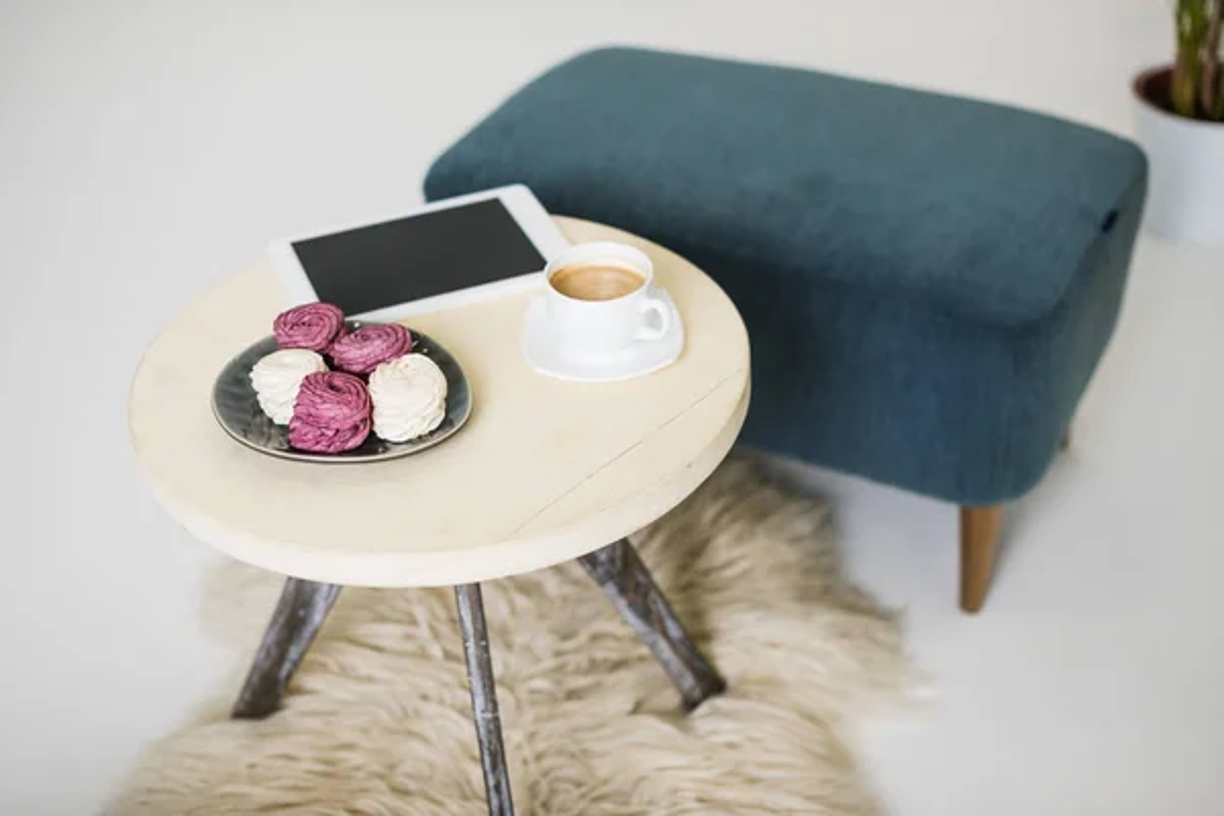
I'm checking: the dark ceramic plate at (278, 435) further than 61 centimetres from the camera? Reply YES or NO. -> YES
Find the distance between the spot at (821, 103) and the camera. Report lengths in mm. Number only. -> 1990
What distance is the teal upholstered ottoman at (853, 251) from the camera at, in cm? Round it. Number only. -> 174
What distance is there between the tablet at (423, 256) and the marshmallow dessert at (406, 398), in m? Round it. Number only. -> 0.26
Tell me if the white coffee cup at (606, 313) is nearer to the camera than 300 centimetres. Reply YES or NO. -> YES
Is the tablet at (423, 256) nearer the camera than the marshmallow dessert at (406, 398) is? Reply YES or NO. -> NO
